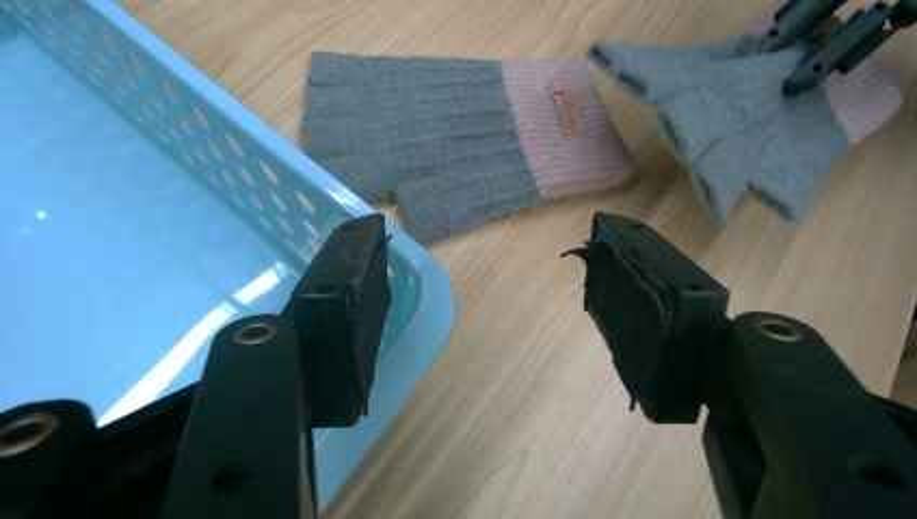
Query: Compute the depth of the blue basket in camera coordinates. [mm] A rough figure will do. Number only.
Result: 203
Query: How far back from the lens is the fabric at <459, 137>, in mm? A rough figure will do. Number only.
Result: 226
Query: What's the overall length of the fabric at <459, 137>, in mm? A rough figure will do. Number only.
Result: 159
